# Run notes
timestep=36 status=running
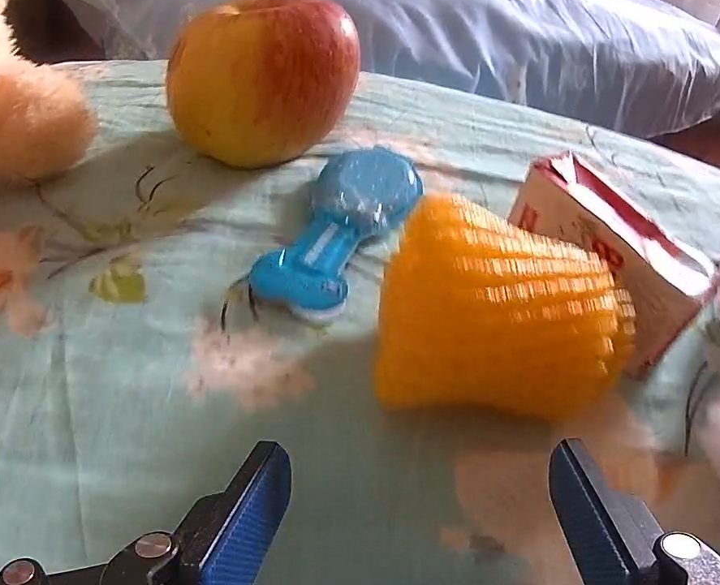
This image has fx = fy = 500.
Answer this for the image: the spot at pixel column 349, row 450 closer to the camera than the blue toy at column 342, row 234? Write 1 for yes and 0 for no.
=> 1
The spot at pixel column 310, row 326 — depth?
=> 17.1cm
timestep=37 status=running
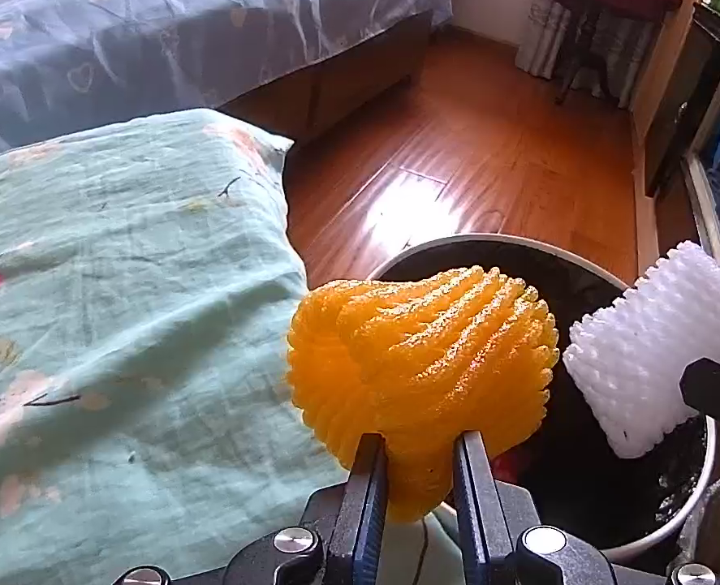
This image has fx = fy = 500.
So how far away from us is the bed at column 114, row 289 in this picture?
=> 21.2cm
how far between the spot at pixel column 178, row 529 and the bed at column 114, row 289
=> 11.8cm
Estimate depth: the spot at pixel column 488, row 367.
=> 11.7cm
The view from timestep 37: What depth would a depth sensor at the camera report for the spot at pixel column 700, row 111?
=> 87.6cm
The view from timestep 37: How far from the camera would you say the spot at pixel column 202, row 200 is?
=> 26.1cm
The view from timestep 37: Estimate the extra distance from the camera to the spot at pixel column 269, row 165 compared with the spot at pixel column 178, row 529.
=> 23.2cm
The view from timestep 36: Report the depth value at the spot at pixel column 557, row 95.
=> 51.5cm
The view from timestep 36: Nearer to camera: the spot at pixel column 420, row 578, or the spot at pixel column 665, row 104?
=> The spot at pixel column 420, row 578
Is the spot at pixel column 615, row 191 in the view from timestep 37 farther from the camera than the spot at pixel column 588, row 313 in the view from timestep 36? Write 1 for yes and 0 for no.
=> 1
